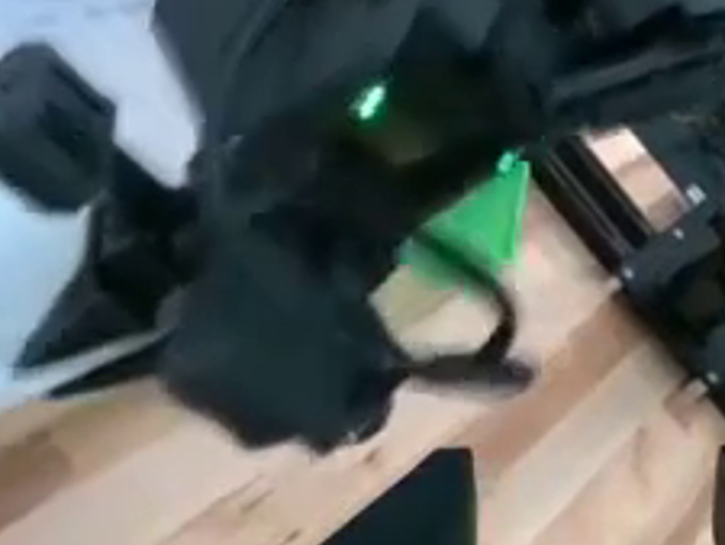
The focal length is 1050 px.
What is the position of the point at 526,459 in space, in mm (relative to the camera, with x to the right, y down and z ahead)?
(110, 124, 682)

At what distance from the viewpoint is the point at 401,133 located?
0.940 ft

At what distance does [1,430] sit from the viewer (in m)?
0.506

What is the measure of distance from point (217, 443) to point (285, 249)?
0.268 meters

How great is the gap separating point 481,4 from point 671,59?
63 millimetres

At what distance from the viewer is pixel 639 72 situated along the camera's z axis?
29.0 centimetres

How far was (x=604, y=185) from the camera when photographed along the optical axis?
887 millimetres

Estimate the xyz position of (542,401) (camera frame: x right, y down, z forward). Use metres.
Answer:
(0.128, 0.090, 0.721)

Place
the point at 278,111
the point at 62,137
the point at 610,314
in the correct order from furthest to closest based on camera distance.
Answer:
the point at 610,314, the point at 62,137, the point at 278,111

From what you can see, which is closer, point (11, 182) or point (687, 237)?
point (11, 182)

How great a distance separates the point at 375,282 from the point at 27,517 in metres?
0.246

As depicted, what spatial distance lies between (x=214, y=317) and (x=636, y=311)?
59.3cm

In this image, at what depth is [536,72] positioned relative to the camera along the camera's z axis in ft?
0.905

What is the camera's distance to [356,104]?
10.47 inches

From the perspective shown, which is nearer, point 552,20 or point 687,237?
point 552,20

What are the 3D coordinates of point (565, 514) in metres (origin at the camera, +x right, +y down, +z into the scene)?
(0.134, 0.159, 0.671)

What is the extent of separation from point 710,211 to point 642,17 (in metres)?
0.753

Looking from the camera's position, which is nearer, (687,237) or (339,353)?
(339,353)

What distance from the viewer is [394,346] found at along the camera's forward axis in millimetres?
323

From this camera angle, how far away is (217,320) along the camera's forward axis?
1.037ft

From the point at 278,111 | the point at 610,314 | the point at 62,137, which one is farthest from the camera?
the point at 610,314

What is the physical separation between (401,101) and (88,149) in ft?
0.318

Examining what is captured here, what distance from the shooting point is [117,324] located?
1.125 feet
